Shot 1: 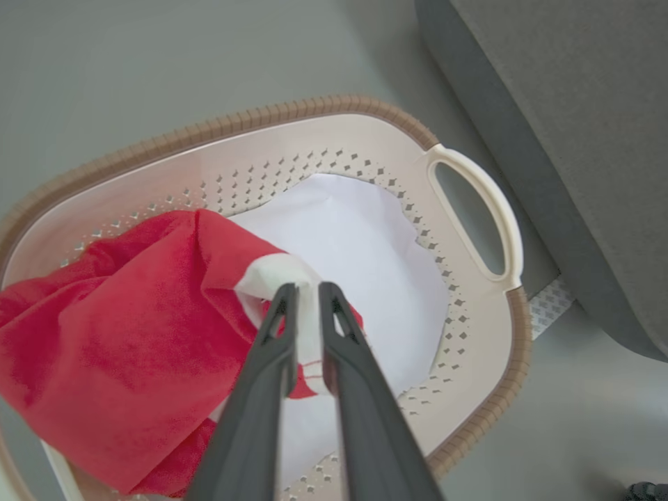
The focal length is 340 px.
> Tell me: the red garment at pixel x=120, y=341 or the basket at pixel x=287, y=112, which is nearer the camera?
Going with the red garment.
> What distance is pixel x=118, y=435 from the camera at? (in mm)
135 millimetres from the camera.
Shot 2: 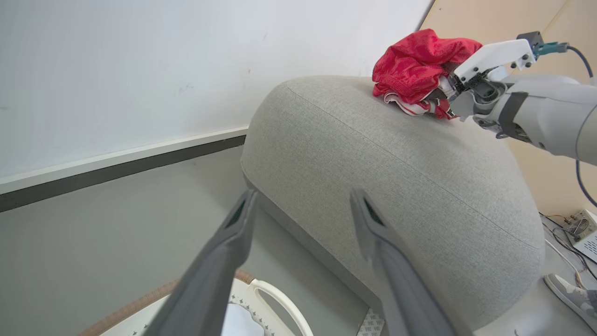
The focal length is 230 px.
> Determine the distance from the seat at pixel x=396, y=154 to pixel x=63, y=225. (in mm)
Roughly 611 millimetres.
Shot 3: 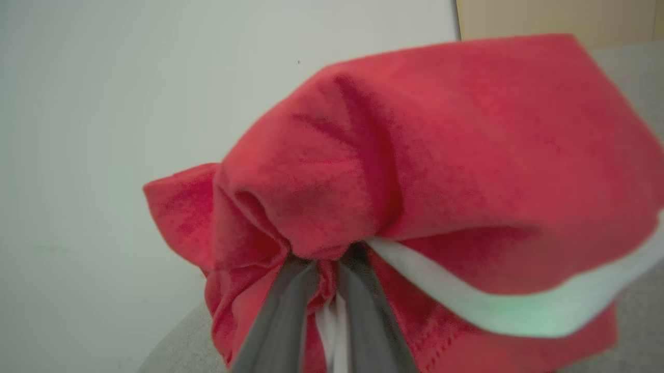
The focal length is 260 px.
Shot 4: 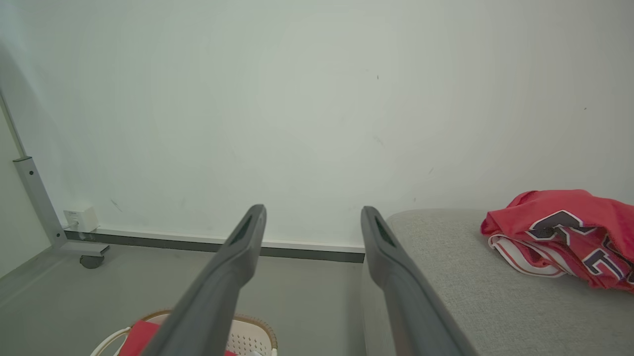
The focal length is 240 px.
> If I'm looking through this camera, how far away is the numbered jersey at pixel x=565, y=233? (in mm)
The camera is 256 millimetres from the numbered jersey at pixel x=565, y=233.
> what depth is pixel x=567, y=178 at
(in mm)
Pixel x=567, y=178 sits about 656 millimetres away.
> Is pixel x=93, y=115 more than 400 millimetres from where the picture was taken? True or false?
true
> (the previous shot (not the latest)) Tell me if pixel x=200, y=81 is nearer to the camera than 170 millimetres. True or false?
false
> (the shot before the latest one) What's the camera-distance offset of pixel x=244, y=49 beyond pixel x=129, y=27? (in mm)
That's about 109 millimetres.
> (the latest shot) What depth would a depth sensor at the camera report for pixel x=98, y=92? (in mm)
Depth: 695 millimetres.
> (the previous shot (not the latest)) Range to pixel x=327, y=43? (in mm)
Roughly 575 millimetres from the viewpoint.
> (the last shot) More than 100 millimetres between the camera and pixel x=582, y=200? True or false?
true
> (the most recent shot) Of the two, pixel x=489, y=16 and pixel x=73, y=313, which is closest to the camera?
Pretty sure it's pixel x=489, y=16.
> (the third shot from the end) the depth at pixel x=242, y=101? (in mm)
Around 695 millimetres.
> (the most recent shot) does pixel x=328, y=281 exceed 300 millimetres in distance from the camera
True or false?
true
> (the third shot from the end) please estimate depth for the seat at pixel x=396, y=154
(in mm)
Depth: 354 millimetres.
